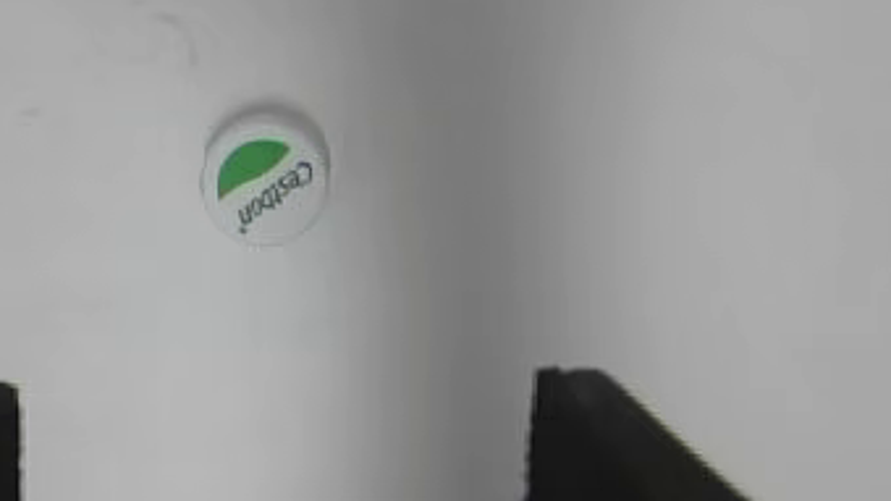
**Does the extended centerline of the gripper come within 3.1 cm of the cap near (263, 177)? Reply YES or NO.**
NO

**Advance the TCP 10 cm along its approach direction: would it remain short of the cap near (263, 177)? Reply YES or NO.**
YES

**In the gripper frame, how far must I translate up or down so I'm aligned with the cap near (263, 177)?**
4.5 cm down

